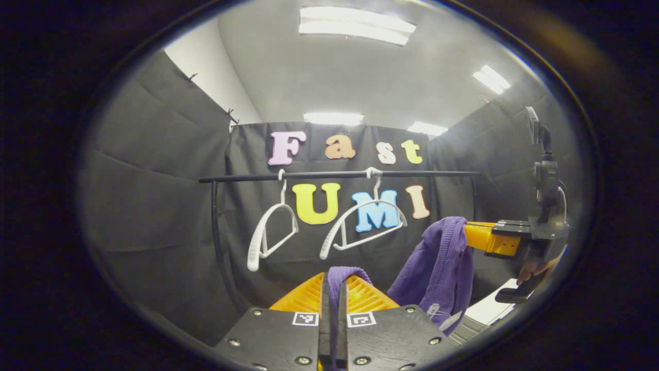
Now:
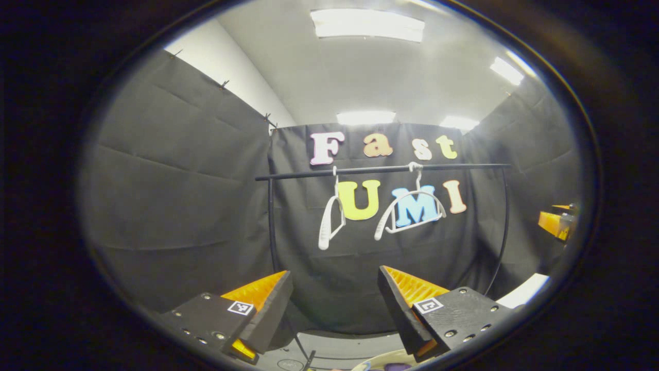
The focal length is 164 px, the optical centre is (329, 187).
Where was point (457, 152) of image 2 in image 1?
[423, 157]
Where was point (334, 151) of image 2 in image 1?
[294, 152]
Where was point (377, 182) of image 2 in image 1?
[337, 185]
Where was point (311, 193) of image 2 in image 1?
[267, 195]
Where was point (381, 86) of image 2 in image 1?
[352, 87]
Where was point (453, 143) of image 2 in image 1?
[419, 148]
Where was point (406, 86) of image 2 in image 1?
[378, 89]
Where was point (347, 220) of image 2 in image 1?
[302, 226]
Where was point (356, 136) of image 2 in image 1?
[318, 137]
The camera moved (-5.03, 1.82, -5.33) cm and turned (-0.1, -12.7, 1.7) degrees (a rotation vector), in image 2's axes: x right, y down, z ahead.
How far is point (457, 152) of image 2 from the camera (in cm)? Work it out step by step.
In image 1: (423, 157)
Lens distortion: too large to triangulate
Estimated depth ≈ 103.5 cm
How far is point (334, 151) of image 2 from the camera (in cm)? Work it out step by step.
In image 1: (294, 152)
Lens distortion: small
Without the rotation = (294, 152) rotated by (0.1, 12.7, -1.7) degrees = (330, 153)
Shift in x = 330 − 334 = -4 px, too small to triangulate
Estimated depth ≈ 126.2 cm
